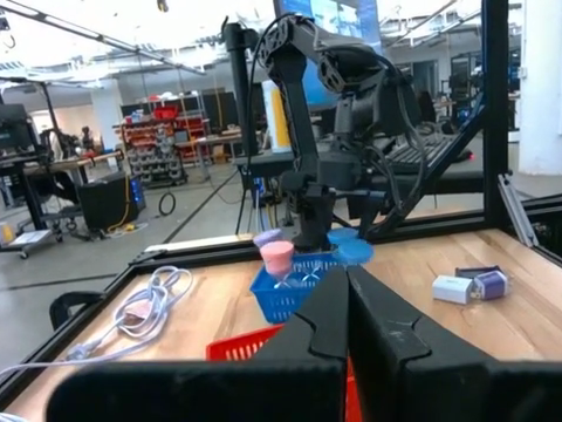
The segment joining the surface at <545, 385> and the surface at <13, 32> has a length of 5874 mm.
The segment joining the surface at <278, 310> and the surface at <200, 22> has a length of 4954 mm.
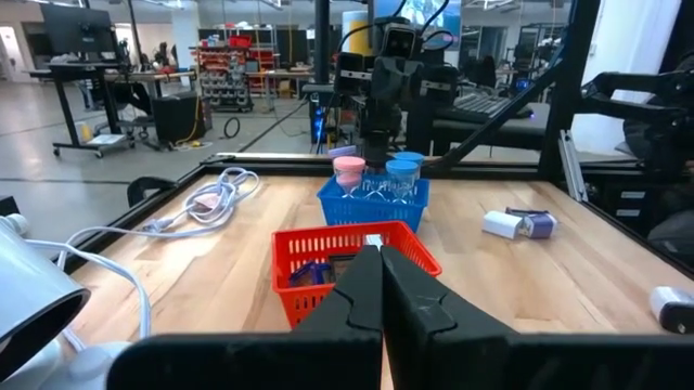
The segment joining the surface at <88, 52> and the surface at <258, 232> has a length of 3858 mm.
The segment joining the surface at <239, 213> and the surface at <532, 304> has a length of 428 mm.
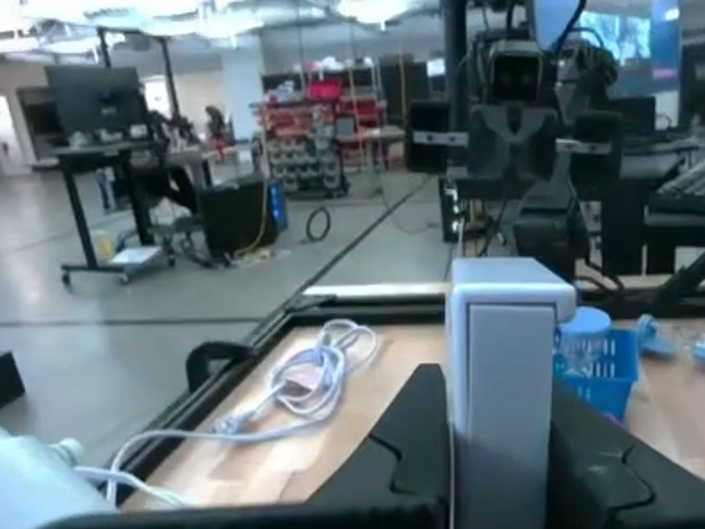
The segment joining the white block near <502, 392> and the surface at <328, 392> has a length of 540 mm.
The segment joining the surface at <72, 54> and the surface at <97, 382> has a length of 3646 mm.
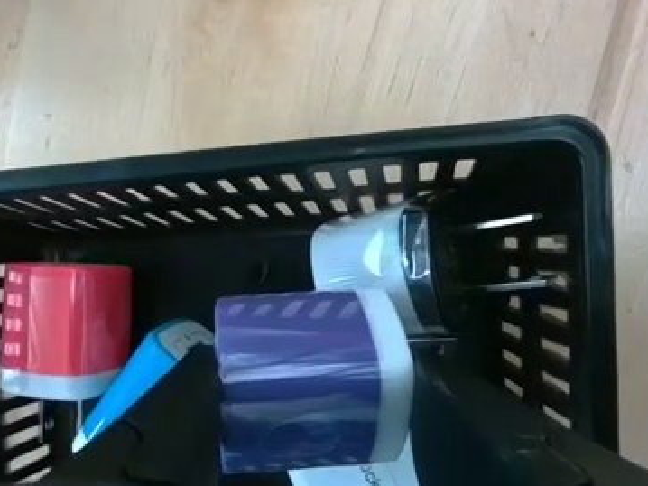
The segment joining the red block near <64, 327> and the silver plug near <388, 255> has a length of 79 mm.
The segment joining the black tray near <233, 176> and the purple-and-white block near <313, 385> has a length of 43 mm.
